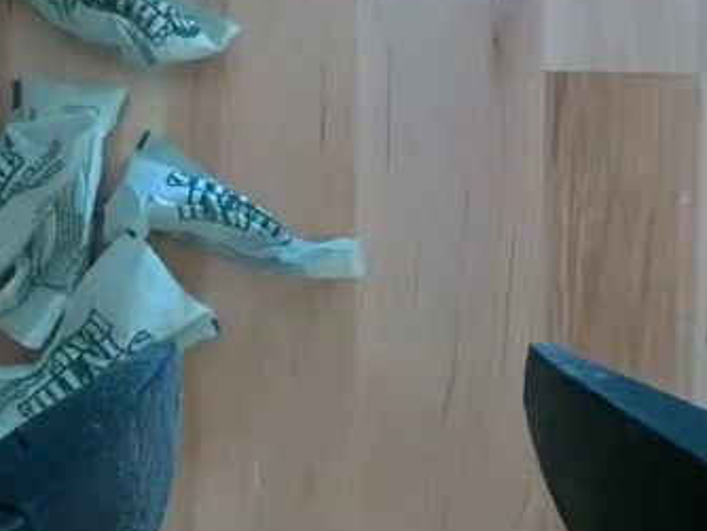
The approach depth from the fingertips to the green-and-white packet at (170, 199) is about 0.041 m.
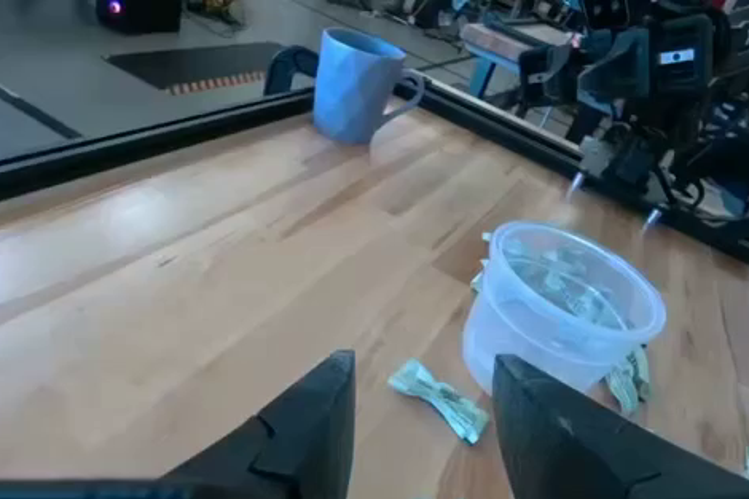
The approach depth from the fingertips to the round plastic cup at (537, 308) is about 0.171 m.
